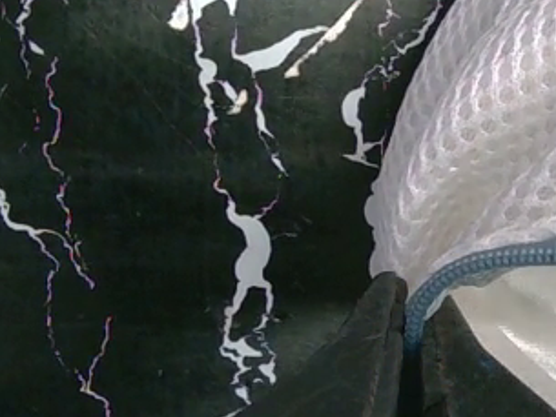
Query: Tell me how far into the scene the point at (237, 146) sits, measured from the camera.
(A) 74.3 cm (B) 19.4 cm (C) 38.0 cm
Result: (B)
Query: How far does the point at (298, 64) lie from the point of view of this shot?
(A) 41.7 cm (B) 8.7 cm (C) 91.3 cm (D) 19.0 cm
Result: (D)
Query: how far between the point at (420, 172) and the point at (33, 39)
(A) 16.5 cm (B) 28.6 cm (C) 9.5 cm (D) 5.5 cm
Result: (C)
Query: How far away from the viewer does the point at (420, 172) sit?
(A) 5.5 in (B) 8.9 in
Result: (A)
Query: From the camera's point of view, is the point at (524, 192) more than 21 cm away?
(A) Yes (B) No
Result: (B)
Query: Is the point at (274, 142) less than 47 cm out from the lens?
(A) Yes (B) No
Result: (A)
